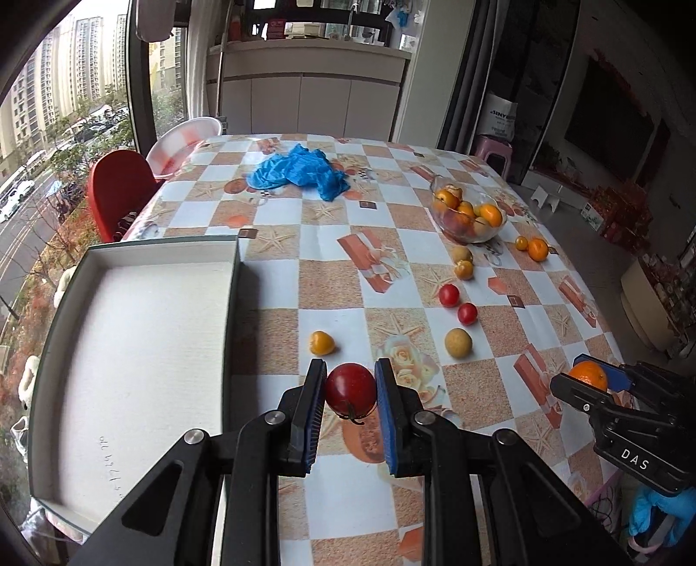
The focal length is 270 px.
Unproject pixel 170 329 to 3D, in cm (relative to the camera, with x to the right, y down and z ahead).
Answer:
(-16.7, 3.0, 20.7)

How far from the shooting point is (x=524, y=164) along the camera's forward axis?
1.803 metres

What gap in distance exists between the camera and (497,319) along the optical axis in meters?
0.275

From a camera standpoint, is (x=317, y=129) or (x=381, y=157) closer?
(x=381, y=157)

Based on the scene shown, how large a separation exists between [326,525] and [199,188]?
46.8 cm

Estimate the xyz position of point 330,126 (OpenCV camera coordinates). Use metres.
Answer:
(-0.124, -1.035, 1.388)

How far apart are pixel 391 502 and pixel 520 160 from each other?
2.569 meters

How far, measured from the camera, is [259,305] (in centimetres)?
24.6

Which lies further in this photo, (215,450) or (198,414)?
(198,414)

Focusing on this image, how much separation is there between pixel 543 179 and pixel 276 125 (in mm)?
2335

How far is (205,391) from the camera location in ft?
0.595

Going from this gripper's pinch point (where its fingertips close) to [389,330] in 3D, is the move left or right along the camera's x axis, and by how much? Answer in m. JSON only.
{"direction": "right", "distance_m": 0.037}

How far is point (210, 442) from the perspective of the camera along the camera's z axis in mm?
65

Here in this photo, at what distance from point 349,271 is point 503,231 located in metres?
0.307

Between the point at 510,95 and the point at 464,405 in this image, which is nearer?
the point at 464,405

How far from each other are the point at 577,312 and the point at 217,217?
550mm

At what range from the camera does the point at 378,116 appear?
1355mm

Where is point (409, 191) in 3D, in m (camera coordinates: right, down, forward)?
(0.101, -0.183, 0.431)

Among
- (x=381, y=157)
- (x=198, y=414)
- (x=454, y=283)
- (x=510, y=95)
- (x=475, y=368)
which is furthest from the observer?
(x=510, y=95)

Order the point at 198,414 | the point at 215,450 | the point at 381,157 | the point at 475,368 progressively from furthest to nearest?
1. the point at 381,157
2. the point at 475,368
3. the point at 198,414
4. the point at 215,450

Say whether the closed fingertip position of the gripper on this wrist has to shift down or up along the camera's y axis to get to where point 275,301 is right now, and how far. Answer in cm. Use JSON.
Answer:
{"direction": "up", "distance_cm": 3.1}

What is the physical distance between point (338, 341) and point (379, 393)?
13.3 cm

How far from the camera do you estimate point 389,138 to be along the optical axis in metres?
1.488

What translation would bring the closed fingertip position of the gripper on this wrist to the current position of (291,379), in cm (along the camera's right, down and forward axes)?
(-4.8, 3.2, 7.5)

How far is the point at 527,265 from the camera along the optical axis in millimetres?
356

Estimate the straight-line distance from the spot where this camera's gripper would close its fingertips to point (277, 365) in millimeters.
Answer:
103

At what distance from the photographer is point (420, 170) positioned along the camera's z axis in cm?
50.5
